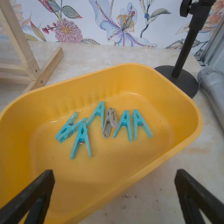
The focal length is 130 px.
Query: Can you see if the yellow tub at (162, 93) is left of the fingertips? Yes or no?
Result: no
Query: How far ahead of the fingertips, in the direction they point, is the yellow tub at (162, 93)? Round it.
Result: 14 cm
